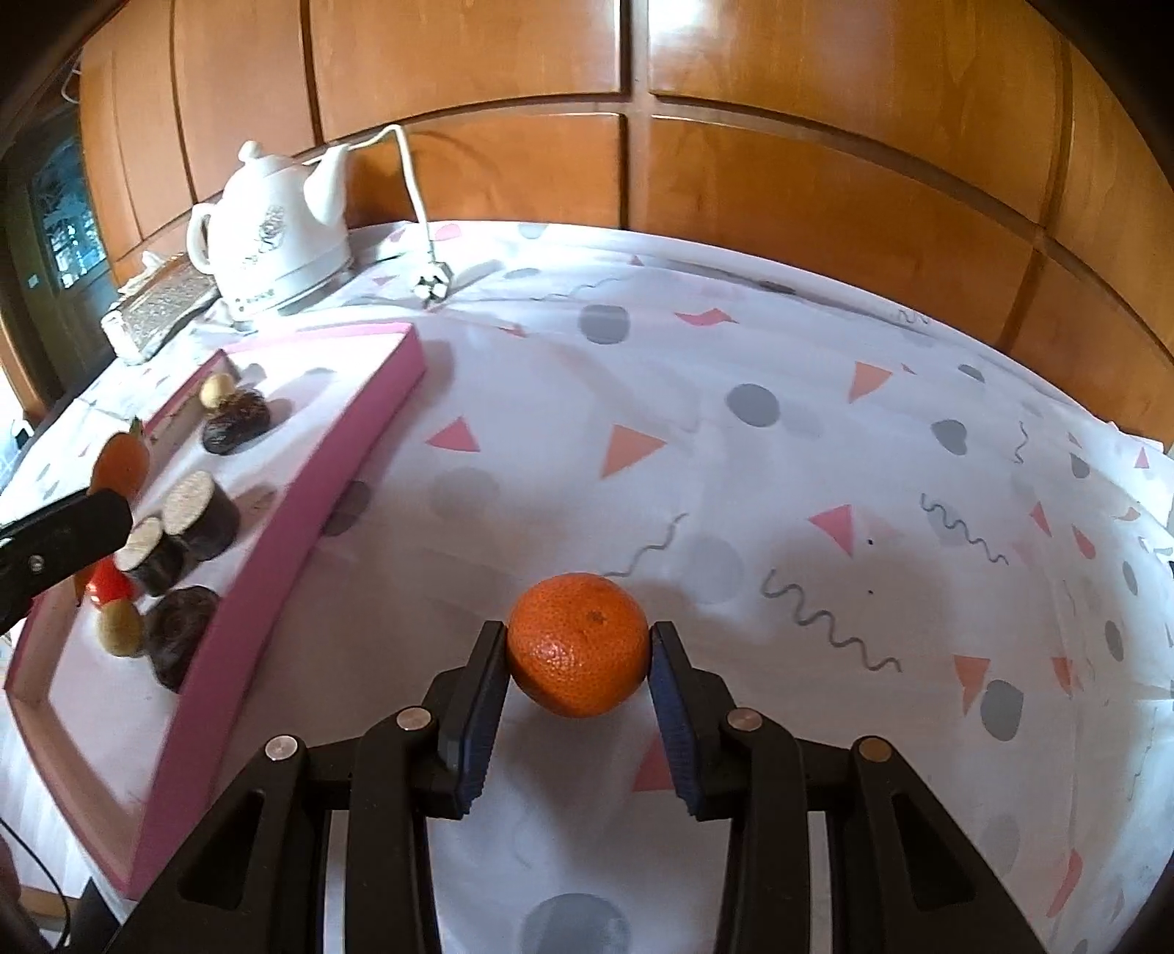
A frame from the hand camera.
**Tell me the width of the tangerine at pixel column 578, row 644 in the real world. (in centimeters)**
3.6 cm.

**which is nearer, the worktop at pixel column 771, row 441 or the tangerine at pixel column 578, row 644**
The tangerine.

**How far apart, point to point, are the worktop at pixel column 771, row 441 and the tangerine at pixel column 578, row 644? (in centimeters)**
16.2 cm.

